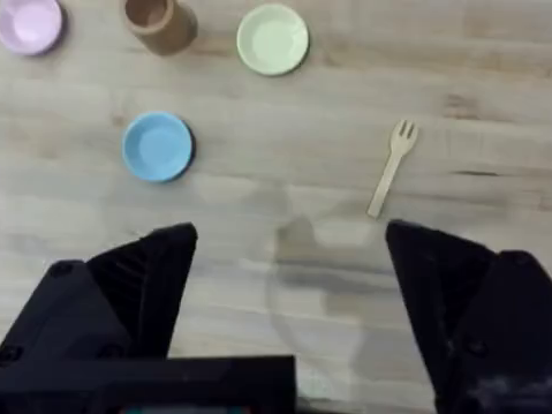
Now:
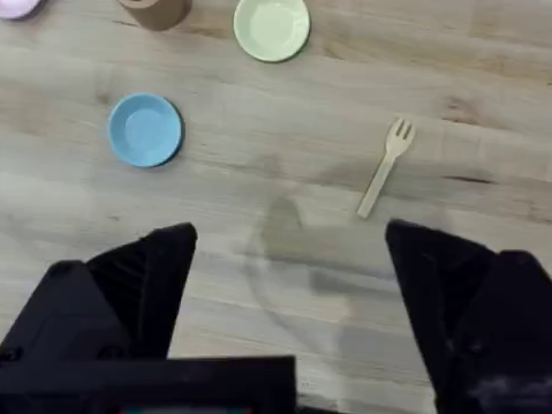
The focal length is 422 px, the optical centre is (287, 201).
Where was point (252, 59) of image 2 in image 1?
[257, 74]
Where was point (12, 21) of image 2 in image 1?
[33, 56]
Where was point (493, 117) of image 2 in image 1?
[493, 111]
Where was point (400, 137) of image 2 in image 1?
[404, 137]
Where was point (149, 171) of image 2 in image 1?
[162, 185]
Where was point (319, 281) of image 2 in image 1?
[330, 283]
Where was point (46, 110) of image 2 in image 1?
[65, 134]
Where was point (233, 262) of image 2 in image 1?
[248, 270]
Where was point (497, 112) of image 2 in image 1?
[496, 106]
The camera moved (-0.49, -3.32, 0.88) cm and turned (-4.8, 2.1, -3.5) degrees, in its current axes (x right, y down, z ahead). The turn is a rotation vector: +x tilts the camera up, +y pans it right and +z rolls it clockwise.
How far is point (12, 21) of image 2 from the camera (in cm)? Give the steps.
In image 1: (33, 56)
Lens distortion: small
Without the rotation = (33, 56) rotated by (4.8, -2.1, 3.5) degrees = (13, -6)
Parallax in y = -6 - 21 = -27 px
Pixels from centre = -6 - 201 = -207 px
Depth = (focal length * move down - pixels from centre * move ahead) / parallax = (422 * (-3.32) - (-207) * 0.88) / (-27) = (-1401.04 - (-182.16)) / (-27) = -1218.88 / (-27) = 45.1 cm
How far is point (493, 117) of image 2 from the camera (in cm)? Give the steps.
In image 1: (493, 111)
Lens distortion: small
Without the rotation = (493, 111) rotated by (4.8, -2.1, 3.5) degrees = (484, 88)
Parallax in y = 88 - 117 = -29 px
Pixels from centre = 88 - 201 = -113 px
Depth = (focal length * move down - pixels from centre * move ahead) / parallax = (422 * (-3.32) - (-113) * 0.88) / (-29) = (-1401.04 - (-99.44)) / (-29) = -1301.6 / (-29) = 44.9 cm
